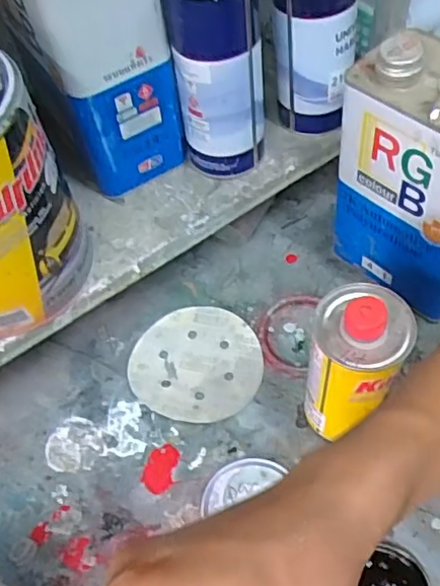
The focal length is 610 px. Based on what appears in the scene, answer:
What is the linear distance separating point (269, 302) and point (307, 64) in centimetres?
25.8

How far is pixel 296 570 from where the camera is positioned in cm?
20.5

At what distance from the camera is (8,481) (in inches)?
24.13

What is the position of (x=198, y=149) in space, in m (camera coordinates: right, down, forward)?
(-0.021, -0.146, 0.640)

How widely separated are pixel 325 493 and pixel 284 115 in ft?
1.733

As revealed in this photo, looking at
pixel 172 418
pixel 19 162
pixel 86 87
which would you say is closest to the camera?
pixel 19 162

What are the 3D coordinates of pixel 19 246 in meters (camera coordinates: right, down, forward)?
(-0.160, -0.035, 0.503)

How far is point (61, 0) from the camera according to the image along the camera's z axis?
488 millimetres

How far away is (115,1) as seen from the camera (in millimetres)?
511

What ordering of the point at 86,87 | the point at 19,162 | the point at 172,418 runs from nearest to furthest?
the point at 19,162, the point at 86,87, the point at 172,418

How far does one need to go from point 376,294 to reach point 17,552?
0.406m

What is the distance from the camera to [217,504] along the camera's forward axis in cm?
56.6

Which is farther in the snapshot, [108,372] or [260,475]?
[108,372]

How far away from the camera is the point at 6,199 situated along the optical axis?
467 millimetres

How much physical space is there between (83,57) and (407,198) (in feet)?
1.036

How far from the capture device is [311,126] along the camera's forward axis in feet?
2.211

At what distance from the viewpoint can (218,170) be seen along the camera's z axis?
65.0 centimetres

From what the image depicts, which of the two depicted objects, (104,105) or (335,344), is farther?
(104,105)

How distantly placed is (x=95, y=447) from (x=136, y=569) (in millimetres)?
436

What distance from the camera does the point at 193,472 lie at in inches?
23.48

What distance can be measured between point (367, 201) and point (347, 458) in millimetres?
431

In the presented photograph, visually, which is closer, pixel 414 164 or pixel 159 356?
pixel 414 164

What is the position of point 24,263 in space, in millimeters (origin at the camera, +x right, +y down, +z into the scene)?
(-160, -23, 516)
